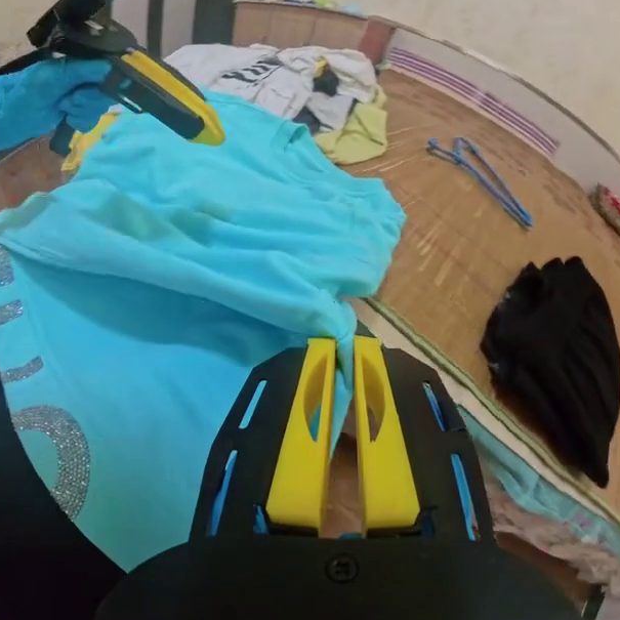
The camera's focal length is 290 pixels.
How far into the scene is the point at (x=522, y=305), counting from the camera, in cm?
33.5
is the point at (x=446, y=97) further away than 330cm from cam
Nope.
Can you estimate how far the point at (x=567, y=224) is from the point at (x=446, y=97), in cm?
125.3
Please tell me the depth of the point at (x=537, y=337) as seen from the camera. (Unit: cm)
28.6
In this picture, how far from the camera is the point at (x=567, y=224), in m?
0.765
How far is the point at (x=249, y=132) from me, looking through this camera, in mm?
466
